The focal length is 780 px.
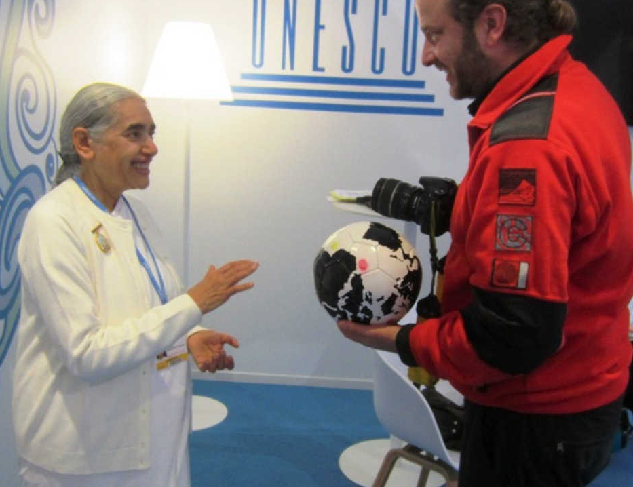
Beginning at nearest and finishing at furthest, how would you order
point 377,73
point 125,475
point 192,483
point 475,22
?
1. point 475,22
2. point 125,475
3. point 192,483
4. point 377,73

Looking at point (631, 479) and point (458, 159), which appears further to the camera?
point (458, 159)

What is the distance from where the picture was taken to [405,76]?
12.2 feet

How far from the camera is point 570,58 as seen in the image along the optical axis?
1.43 meters

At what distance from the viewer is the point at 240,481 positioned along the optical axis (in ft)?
9.71

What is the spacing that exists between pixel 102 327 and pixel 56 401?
0.20 m

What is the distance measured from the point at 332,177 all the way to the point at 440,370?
8.12ft

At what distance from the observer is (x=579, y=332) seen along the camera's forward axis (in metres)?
1.38

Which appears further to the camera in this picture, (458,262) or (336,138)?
(336,138)

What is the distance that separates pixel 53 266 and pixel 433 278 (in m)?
0.77

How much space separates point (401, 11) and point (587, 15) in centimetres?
83

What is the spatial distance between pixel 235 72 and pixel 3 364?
76.0 inches

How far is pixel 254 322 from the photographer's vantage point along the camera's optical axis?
13.0 ft

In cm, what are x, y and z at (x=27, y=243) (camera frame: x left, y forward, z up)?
(58, 155, 0)

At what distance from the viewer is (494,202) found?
1253 millimetres

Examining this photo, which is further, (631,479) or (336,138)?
(336,138)

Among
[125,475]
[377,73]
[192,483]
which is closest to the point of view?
[125,475]

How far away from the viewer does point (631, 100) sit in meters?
3.71

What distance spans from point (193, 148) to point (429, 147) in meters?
1.14

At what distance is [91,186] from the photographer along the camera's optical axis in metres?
1.71

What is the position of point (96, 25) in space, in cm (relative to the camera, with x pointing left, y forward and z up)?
(86, 305, 85)

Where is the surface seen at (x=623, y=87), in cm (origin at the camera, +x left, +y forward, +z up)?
(-141, 370, 72)

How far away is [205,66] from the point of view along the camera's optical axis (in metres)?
3.30
